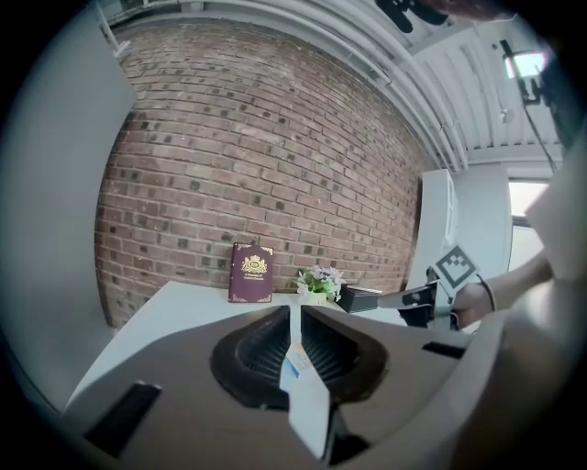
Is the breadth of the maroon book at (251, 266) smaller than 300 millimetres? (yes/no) yes
